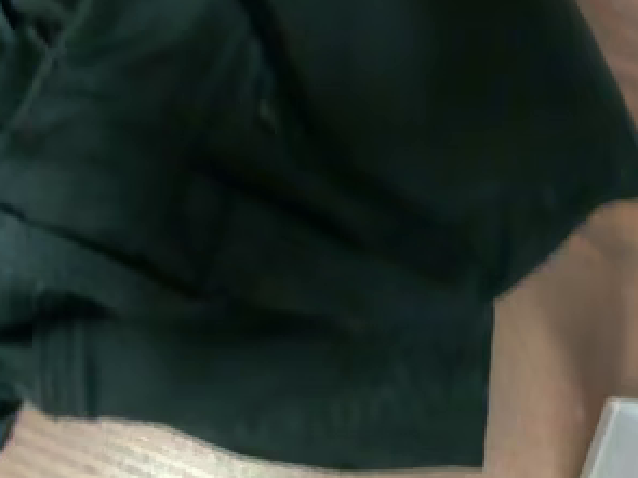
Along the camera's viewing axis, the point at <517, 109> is 8.3 inches out.
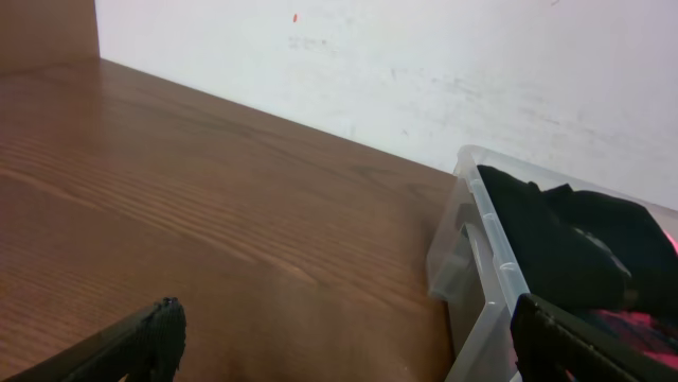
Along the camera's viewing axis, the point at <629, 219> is 11.3 inches out.
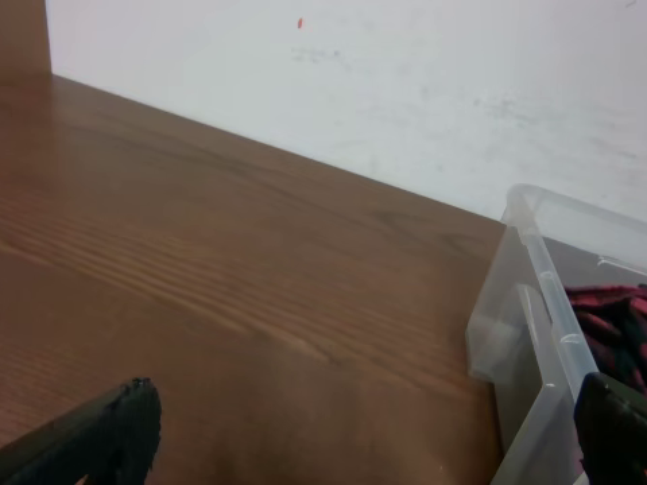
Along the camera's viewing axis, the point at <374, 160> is 23.7 inches out.
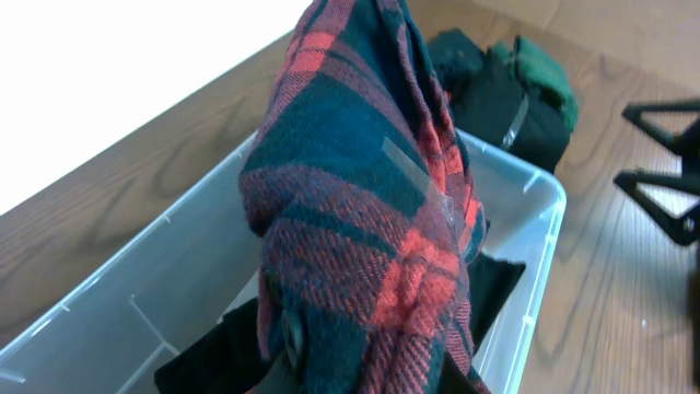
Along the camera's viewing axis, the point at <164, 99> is 20.0 inches out.
